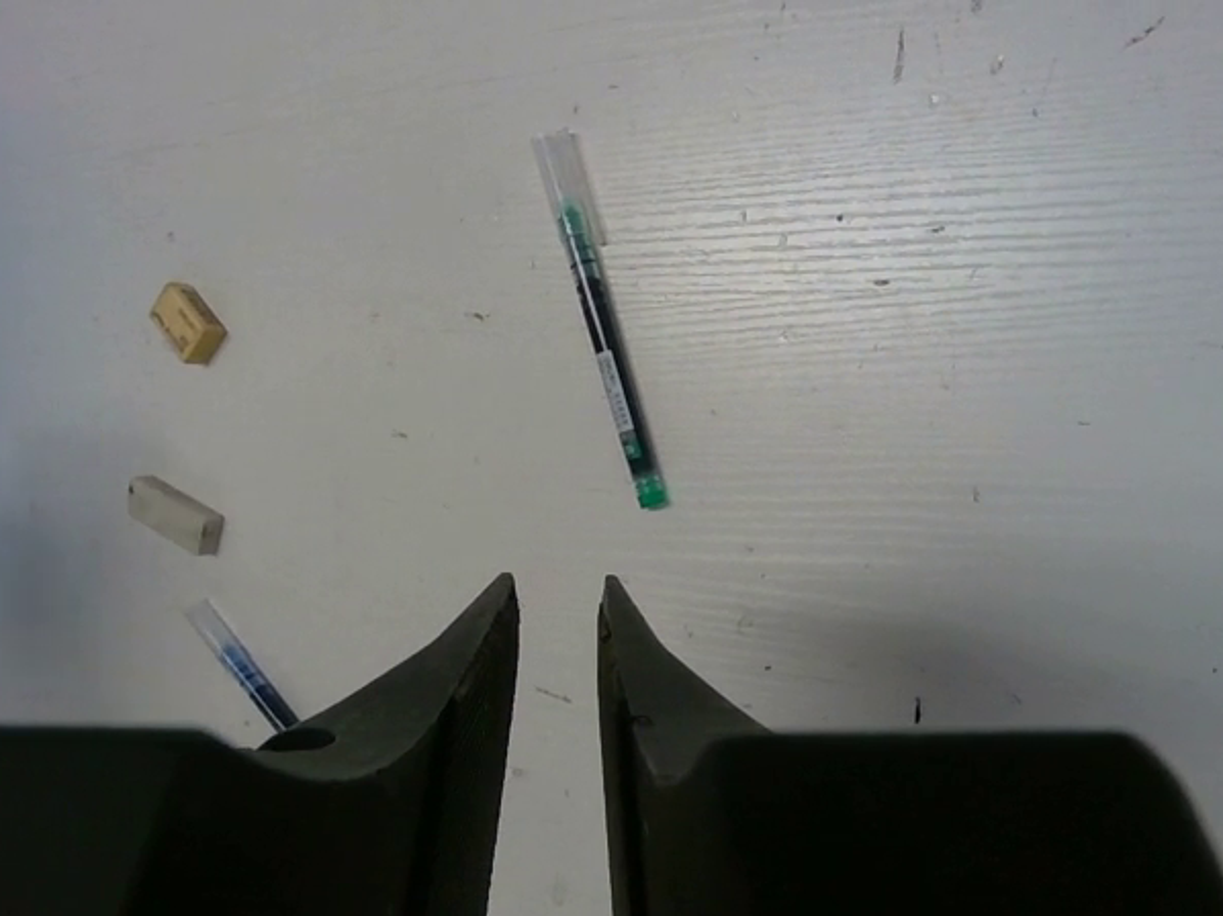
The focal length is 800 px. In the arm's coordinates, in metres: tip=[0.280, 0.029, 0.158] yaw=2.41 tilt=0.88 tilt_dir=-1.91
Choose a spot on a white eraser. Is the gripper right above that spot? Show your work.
White eraser: pixel (156, 501)
Going straight down, the gripper lands at: (749, 514)
Error right in the picture ~ -0.291 m
Error up in the picture ~ -0.008 m
Picture right, in the arm's axes = (cos(yaw), sin(yaw)) = (cos(2.41), sin(2.41)) = (-0.744, 0.668)
Picture up, in the arm's axes = (-sin(yaw), cos(yaw)) = (-0.668, -0.744)
Move = error right * picture right + error up * picture up = -0.291 * (-0.744, 0.668) + (-0.008) * (-0.668, -0.744) = (0.222, -0.188) m
New position = tip + move = (0.280, 0.029) + (0.222, -0.188) = (0.502, -0.159) m
Distance to move = sqrt(0.222**2 + (-0.188)**2) = 0.291 m
Lined up (within 0.02 m)? 0.291 >= 0.02, so no
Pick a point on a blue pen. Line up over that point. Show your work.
Blue pen: pixel (207, 622)
Going straight down, the gripper lands at: (749, 514)
Error right in the picture ~ -0.275 m
Error up in the picture ~ -0.069 m
Picture right, in the arm's axes = (cos(yaw), sin(yaw)) = (cos(2.41), sin(2.41)) = (-0.744, 0.668)
Picture up, in the arm's axes = (-sin(yaw), cos(yaw)) = (-0.668, -0.744)
Move = error right * picture right + error up * picture up = -0.275 * (-0.744, 0.668) + (-0.069) * (-0.668, -0.744) = (0.251, -0.132) m
New position = tip + move = (0.280, 0.029) + (0.251, -0.132) = (0.531, -0.103) m
Distance to move = sqrt(0.251**2 + (-0.132)**2) = 0.284 m
Lined up before the move (within 0.02 m)? 0.284 >= 0.02, so no
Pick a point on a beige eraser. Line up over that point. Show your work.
Beige eraser: pixel (178, 311)
Going straight down, the gripper lands at: (749, 514)
Error right in the picture ~ -0.265 m
Error up in the picture ~ 0.082 m
Picture right, in the arm's axes = (cos(yaw), sin(yaw)) = (cos(2.41), sin(2.41)) = (-0.744, 0.668)
Picture up, in the arm's axes = (-sin(yaw), cos(yaw)) = (-0.668, -0.744)
Move = error right * picture right + error up * picture up = -0.265 * (-0.744, 0.668) + 0.082 * (-0.668, -0.744) = (0.142, -0.238) m
New position = tip + move = (0.280, 0.029) + (0.142, -0.238) = (0.422, -0.209) m
Distance to move = sqrt(0.142**2 + (-0.238)**2) = 0.277 m
Lined up before the move (within 0.02 m)? 0.277 >= 0.02, so no
